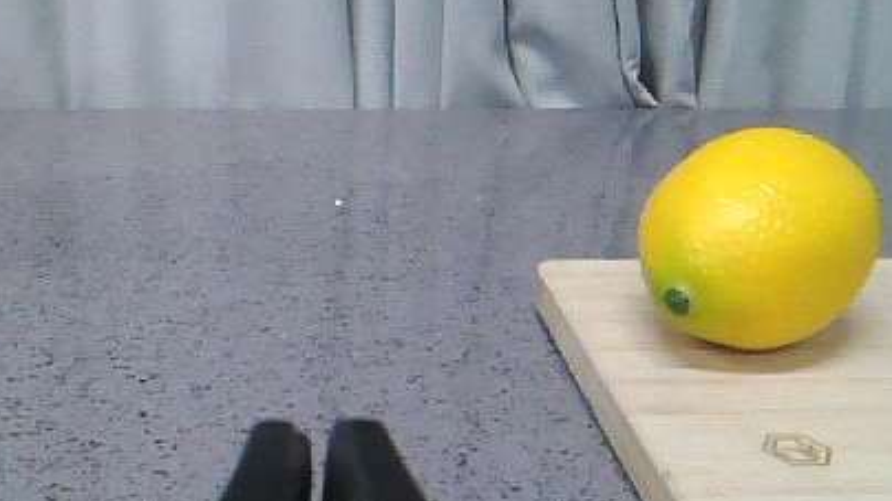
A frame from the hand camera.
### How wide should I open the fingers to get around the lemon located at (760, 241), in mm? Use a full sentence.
The width of the lemon located at (760, 241) is 72mm.

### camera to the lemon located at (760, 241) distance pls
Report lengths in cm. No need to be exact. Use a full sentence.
Measured from the camera, the lemon located at (760, 241) is 32cm away.

